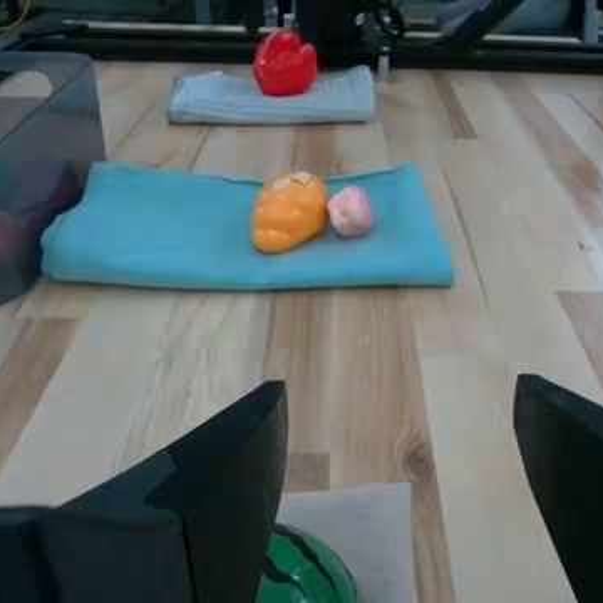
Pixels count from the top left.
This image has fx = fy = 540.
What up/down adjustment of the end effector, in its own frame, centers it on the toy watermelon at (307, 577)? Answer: Down by 4 centimeters
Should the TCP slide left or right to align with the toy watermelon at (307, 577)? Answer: Left
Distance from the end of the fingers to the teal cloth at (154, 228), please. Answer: 27 centimeters
